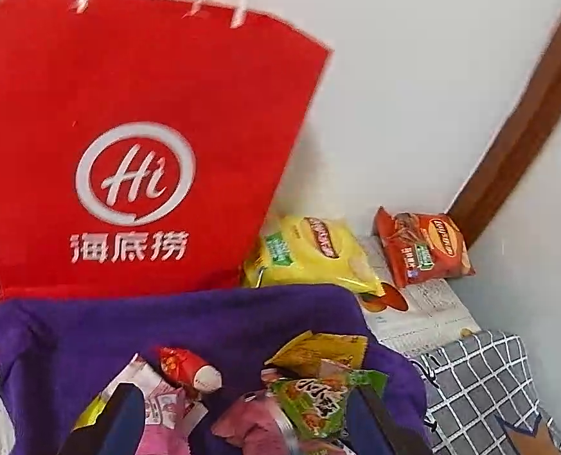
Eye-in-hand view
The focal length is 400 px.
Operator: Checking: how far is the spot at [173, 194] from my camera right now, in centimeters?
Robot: Approximately 28.7 cm
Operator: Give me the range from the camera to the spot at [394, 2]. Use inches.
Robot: Approximately 14.3 in
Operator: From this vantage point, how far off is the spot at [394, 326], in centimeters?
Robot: Approximately 47.2 cm
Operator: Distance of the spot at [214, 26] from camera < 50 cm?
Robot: Yep
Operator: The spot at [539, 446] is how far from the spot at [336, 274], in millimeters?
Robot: Approximately 367 mm
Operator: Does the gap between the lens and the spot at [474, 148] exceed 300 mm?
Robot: Yep
